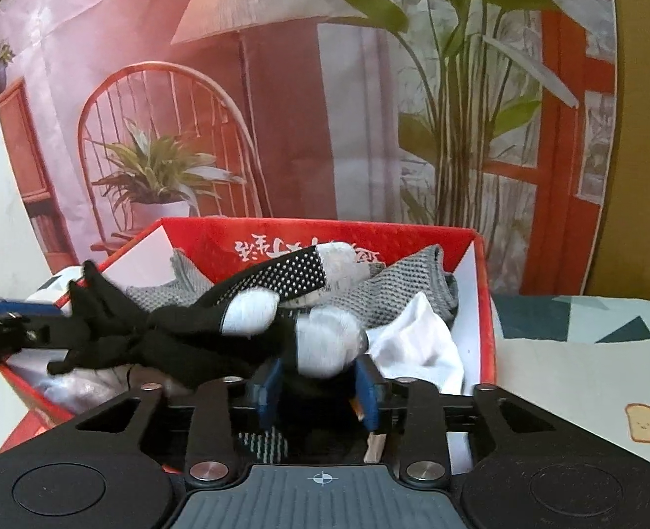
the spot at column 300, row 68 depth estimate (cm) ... 43.9
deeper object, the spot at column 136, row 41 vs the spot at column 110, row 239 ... spot at column 110, row 239
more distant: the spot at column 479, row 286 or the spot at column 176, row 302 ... spot at column 176, row 302
